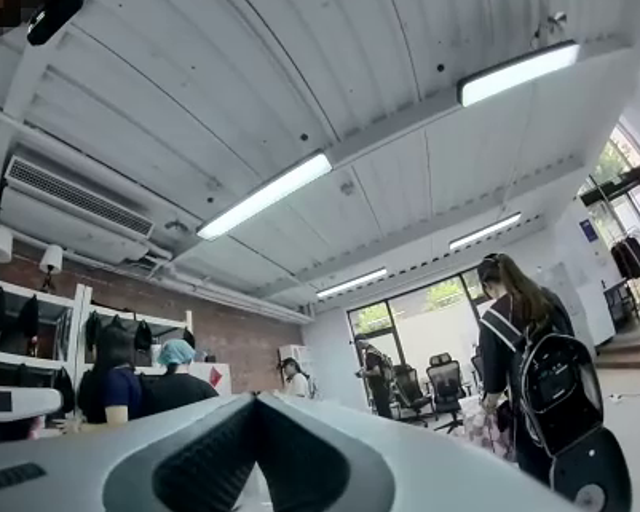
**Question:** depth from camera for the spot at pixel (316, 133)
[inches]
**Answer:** about 77.5 in

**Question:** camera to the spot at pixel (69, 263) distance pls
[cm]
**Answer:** about 164.5 cm

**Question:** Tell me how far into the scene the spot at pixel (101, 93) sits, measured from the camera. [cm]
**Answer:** about 103.3 cm

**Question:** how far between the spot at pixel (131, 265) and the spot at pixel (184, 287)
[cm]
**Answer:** about 76.6 cm

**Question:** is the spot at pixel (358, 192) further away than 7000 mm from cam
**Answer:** no

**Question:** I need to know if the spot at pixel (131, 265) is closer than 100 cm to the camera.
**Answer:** no

